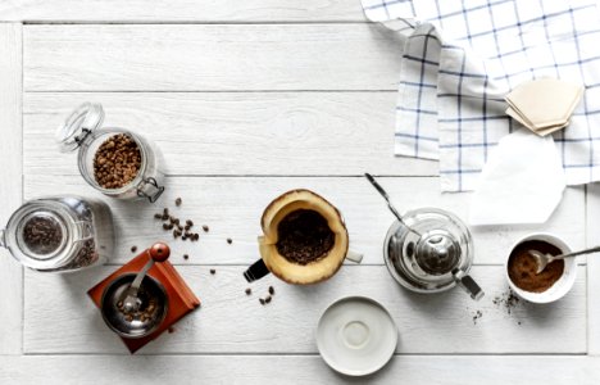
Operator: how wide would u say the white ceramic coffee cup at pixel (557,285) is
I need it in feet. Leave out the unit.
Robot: 0.4
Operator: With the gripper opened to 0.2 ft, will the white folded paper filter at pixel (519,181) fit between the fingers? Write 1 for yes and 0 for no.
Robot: 0
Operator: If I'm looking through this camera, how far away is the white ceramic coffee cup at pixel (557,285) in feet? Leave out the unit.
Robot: 6.0
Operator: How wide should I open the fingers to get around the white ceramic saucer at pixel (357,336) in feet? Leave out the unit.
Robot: 0.4
